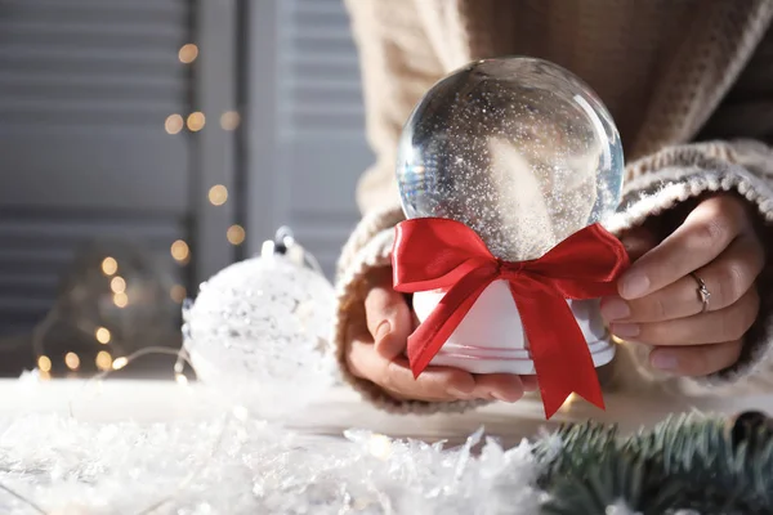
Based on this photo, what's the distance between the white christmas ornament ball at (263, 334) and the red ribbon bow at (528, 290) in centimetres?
19
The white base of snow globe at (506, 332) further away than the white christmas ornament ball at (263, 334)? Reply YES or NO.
NO
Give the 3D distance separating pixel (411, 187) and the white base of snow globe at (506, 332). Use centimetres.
8
